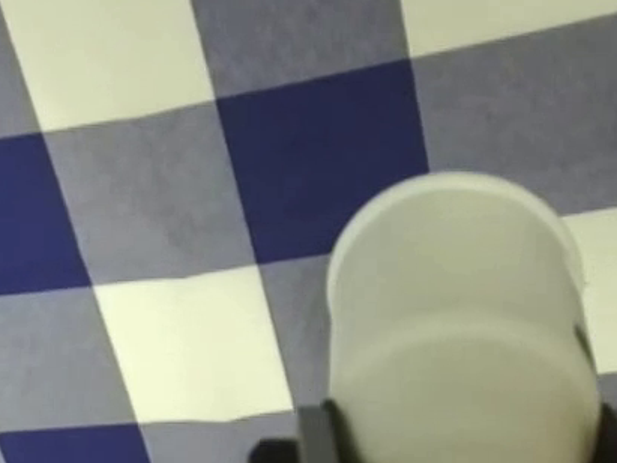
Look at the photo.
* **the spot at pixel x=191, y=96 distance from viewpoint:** 10 in
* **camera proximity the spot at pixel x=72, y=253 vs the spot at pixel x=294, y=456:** the spot at pixel x=294, y=456
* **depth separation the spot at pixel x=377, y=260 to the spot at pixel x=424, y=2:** 2 in
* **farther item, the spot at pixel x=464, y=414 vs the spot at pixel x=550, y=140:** the spot at pixel x=550, y=140
